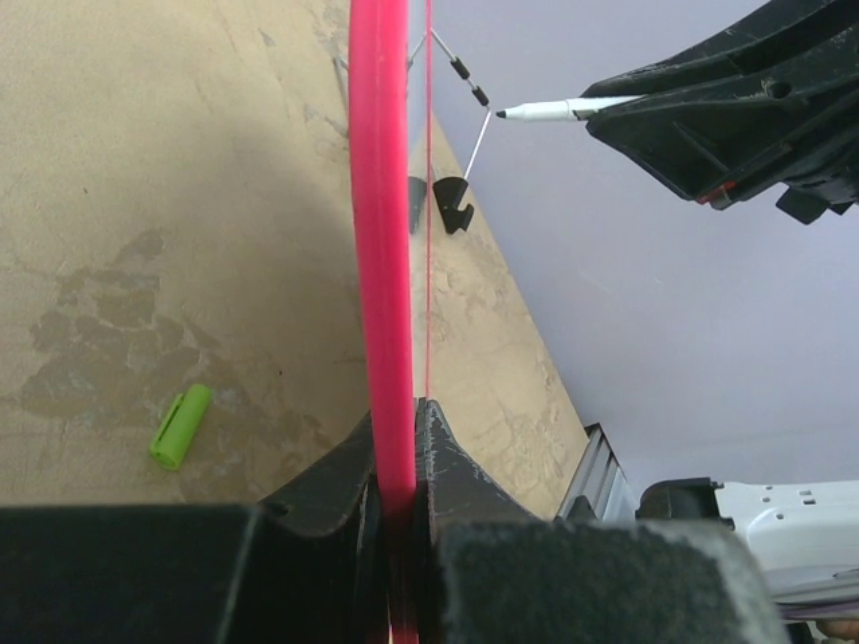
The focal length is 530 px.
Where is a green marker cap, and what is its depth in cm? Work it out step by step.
Pixel: (175, 436)
Opposite edges: (161, 463), (200, 385)
Size in the image = sqrt((200 - 161)**2 + (463 - 385)**2) = 87 px
Physical size ~ 4.1 cm
Distance from the camera = focal length * physical size / size in the image = 530 * 4.1 / 87 = 25.0 cm
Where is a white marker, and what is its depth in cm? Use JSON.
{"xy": [573, 108], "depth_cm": 23.7}
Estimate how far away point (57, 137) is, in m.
0.252
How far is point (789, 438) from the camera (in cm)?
67.9
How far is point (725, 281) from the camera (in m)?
0.672
